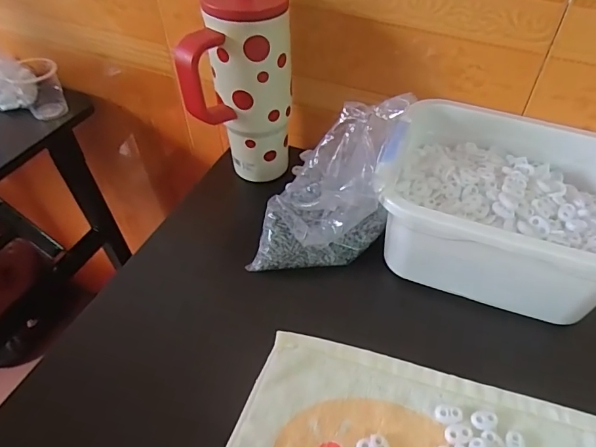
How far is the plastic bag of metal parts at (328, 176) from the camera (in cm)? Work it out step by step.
Edges: (412, 95), (247, 270)
Actual size ≈ 24.5 cm
Size in the image = √((412 − 247)² + (270 − 95)²) = 241 px
Focal length ≈ 430 px
Distance from the camera = focal length × actual size ÷ size in the image = 430 × 24.5 ÷ 241 = 43.7 cm
